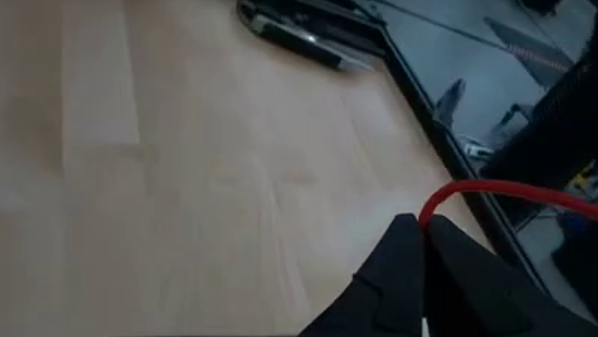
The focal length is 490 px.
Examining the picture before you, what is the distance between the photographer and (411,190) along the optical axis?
43.9 cm

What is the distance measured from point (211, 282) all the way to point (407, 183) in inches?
8.75

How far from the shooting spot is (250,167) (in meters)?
0.364

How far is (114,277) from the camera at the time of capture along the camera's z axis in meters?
0.265

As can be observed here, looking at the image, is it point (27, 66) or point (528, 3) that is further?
point (528, 3)

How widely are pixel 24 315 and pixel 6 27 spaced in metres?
0.205

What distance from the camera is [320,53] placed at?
1.674 feet

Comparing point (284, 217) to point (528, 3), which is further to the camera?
point (528, 3)

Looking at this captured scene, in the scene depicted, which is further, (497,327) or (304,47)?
(304,47)

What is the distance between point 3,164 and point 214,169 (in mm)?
117

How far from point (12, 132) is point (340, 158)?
0.231 m

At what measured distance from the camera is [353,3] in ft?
2.034

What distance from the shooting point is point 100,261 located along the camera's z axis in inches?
10.55

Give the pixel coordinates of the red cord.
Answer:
(521,192)

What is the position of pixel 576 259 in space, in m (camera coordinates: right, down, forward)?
(1.138, 0.379, 1.859)

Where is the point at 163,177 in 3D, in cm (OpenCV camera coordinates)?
(-8.3, 0.5, 32.2)

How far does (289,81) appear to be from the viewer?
0.464 meters

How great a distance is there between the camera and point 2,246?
0.253 m
